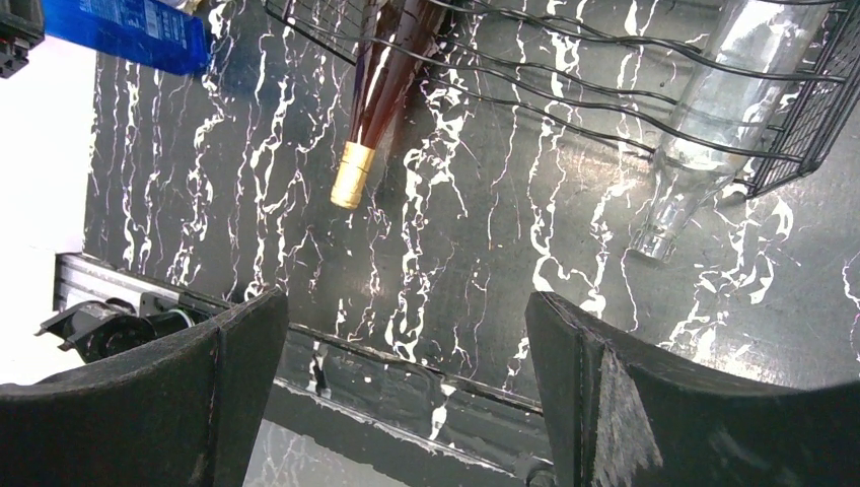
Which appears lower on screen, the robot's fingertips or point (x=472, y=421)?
Point (x=472, y=421).
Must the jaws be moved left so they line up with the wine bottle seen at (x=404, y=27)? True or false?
True.
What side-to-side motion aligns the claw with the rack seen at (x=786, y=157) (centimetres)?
Right 27 centimetres.
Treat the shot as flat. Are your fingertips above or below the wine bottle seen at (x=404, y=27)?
Below.
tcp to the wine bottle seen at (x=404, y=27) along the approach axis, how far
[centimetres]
About 31 centimetres.
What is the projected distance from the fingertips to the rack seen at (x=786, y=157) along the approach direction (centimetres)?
About 17 centimetres.
